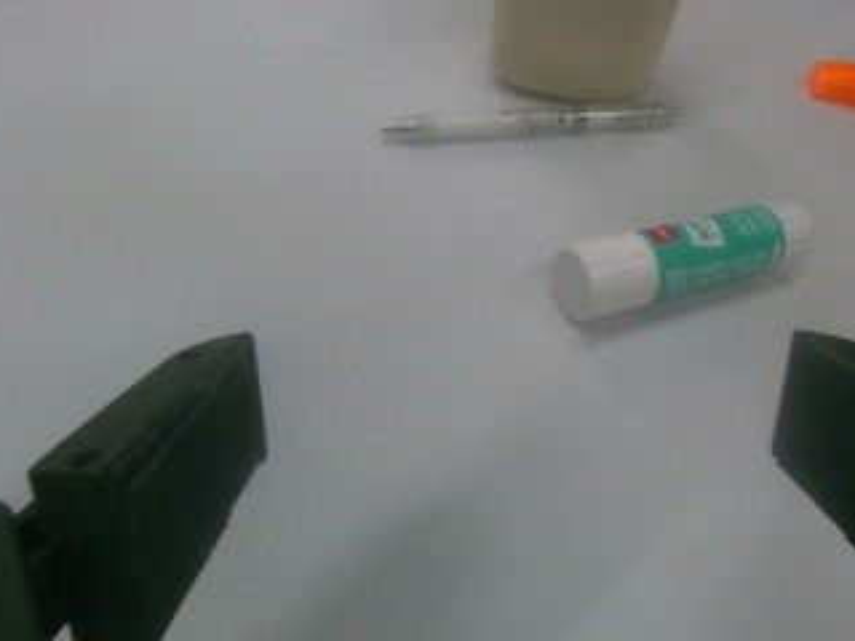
<question>Width across the glue stick at (629,271), please. Report lengths in millimetres.</question>
<answer>23 millimeters</answer>
